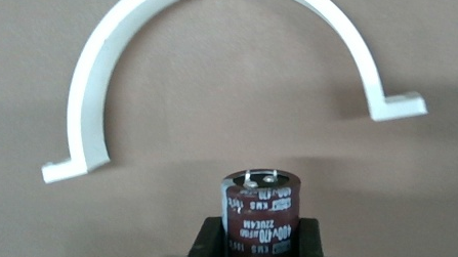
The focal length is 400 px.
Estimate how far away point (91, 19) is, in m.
0.221
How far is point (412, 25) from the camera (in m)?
0.207
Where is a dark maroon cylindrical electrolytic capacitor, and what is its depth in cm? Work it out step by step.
Position in the image: (262, 197)
Edges: (226, 240), (296, 240)
Size in pixels = 296 - 226 = 70 px
Actual size ≈ 2.5 cm
Depth = focal length · actual size / size in pixels = 400 · 2.5 / 70 = 14.3 cm
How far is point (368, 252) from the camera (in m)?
0.221
